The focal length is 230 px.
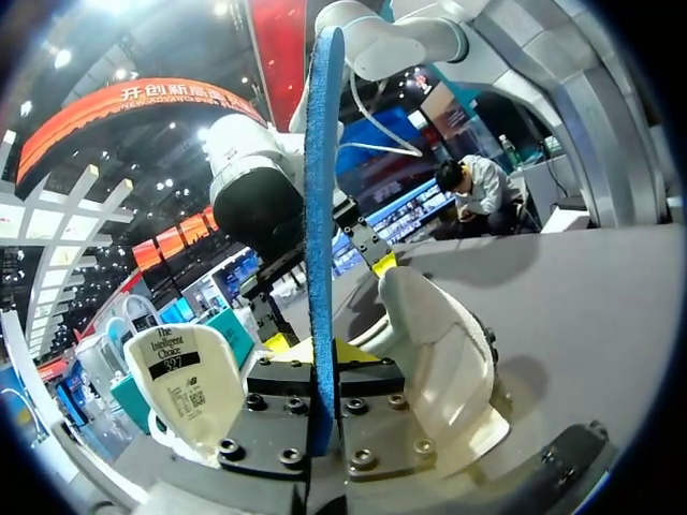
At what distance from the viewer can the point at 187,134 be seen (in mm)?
3707

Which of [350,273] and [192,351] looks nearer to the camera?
[192,351]

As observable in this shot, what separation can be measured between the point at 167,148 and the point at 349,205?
568.2 centimetres

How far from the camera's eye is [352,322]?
1.369 feet

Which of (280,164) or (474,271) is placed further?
(474,271)

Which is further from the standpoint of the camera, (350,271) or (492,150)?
(492,150)

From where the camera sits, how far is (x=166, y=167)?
412.5 cm

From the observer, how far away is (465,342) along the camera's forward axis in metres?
0.093

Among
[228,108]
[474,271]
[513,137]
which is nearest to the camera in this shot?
[474,271]

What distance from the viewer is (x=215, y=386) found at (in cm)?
11.6

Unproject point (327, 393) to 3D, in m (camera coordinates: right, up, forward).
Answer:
(-0.003, -0.053, 0.077)

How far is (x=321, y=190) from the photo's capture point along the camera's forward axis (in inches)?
2.70

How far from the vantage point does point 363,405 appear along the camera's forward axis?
0.063 m

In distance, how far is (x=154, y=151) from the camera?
134.03 inches

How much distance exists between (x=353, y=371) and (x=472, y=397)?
0.065m

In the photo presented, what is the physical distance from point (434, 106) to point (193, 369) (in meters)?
5.587

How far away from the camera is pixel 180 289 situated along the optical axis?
216.17 inches

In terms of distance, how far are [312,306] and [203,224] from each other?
23.609 feet

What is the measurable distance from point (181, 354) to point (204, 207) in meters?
7.266

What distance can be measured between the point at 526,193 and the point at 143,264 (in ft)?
26.532

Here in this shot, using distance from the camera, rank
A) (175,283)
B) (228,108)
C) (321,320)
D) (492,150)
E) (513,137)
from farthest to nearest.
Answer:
1. (175,283)
2. (228,108)
3. (492,150)
4. (513,137)
5. (321,320)

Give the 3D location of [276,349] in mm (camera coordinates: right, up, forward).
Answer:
(-47, -73, 165)

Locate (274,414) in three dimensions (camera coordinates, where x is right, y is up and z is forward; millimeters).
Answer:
(-20, -52, 60)
